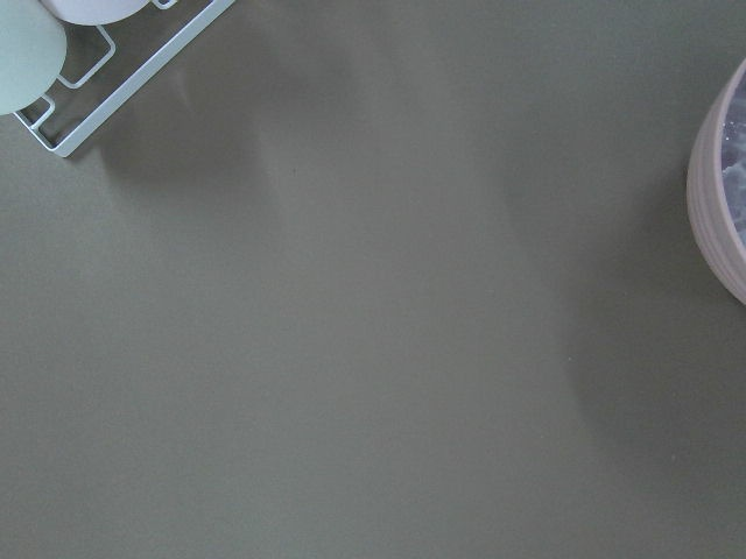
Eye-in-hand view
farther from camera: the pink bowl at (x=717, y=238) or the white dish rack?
The white dish rack.
